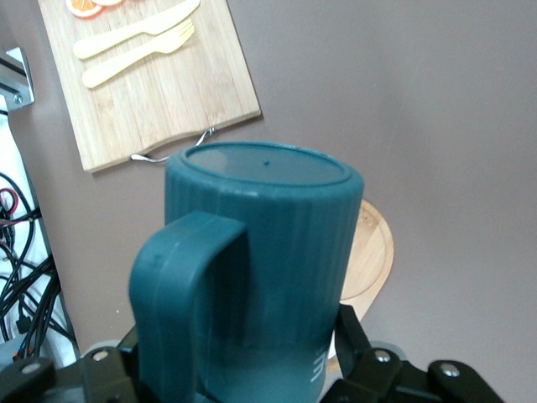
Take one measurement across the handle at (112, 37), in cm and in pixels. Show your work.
Physical size ≈ 9.7 cm
Edges: (73, 53), (142, 25)
Apparent size = √((142 - 73)² + (53 - 25)²) = 74 px
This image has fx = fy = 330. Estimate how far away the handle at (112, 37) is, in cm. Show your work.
Depth = focal length × physical size / apparent size = 330 × 9.7 / 74 = 43.3 cm
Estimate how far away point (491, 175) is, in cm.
38.4
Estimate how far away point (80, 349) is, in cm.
42.5
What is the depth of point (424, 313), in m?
0.39
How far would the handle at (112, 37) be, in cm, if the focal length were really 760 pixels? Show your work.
Depth = focal length × physical size / apparent size = 760 × 9.7 / 74 = 99.6 cm
